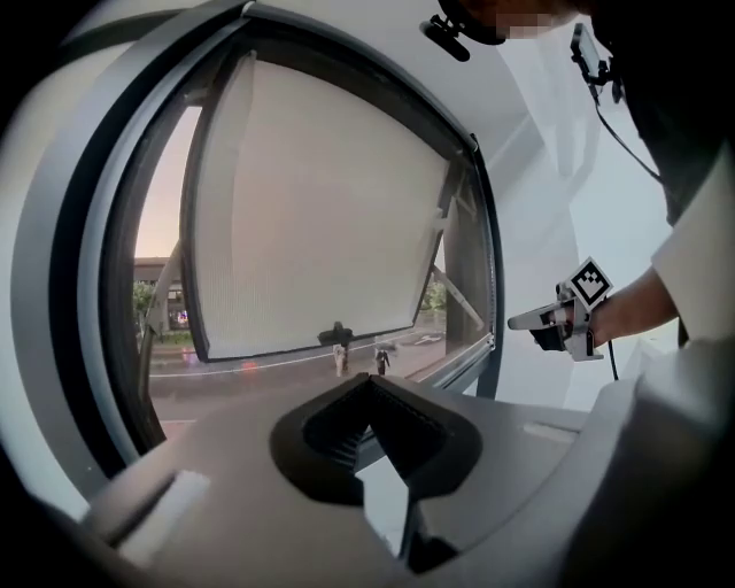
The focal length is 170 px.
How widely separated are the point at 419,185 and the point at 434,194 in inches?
3.79

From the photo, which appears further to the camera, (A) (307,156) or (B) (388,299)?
(B) (388,299)

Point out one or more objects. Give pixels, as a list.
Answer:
- window screen [323,208]

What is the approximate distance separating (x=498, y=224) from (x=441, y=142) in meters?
0.370

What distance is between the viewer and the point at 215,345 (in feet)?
1.184

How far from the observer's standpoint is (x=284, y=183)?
1.121 ft

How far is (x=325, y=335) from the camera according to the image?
1.800 feet

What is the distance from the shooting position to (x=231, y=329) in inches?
14.99

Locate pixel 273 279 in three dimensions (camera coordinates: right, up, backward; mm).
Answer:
(-239, 31, -413)

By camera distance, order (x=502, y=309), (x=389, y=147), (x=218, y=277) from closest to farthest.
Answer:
(x=218, y=277) → (x=389, y=147) → (x=502, y=309)

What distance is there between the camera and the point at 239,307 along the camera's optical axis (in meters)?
0.379

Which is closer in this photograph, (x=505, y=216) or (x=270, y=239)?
(x=270, y=239)

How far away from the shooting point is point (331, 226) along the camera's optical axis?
1.472ft

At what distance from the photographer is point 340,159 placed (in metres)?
0.388

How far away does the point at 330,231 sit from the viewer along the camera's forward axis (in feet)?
1.481

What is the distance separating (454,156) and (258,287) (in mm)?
846

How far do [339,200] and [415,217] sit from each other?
0.306 meters

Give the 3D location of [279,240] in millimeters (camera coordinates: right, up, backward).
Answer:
(-213, 124, -387)
